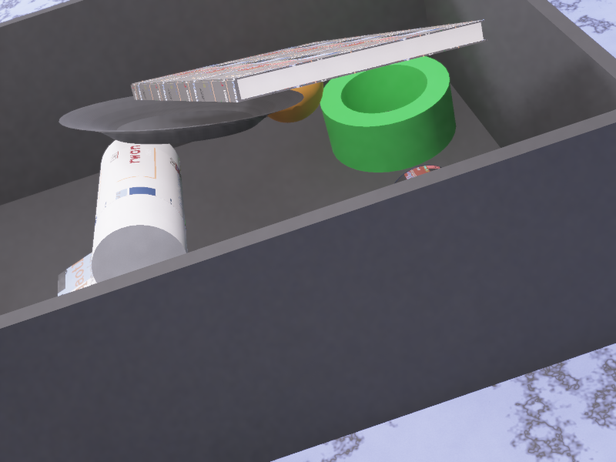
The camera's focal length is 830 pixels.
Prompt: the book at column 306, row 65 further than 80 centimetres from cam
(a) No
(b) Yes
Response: a

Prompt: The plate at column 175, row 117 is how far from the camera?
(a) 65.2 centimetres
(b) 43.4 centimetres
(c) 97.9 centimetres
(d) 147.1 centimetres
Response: a

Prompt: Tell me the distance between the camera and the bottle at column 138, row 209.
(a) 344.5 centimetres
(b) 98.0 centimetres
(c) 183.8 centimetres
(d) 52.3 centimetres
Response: d

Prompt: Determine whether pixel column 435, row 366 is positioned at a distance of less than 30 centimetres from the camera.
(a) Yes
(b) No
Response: b

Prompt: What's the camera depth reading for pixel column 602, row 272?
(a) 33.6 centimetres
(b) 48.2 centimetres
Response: b

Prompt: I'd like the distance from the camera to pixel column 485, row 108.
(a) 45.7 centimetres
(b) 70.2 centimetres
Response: b

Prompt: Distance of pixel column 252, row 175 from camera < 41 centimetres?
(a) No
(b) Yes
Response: a

